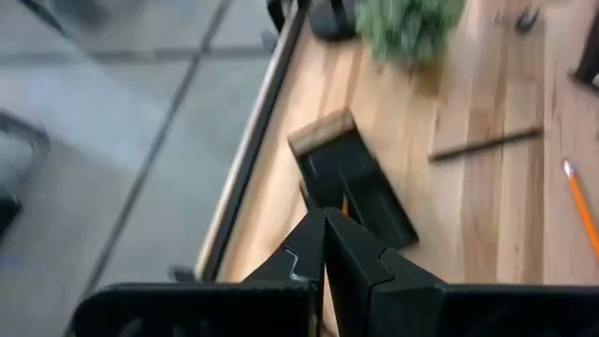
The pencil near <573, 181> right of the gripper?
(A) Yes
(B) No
A
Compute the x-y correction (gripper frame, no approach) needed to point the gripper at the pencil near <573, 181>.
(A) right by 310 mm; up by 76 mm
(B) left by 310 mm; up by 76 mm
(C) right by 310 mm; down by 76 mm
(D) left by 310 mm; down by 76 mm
C
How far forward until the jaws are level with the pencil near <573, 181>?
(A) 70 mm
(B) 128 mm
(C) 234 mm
C
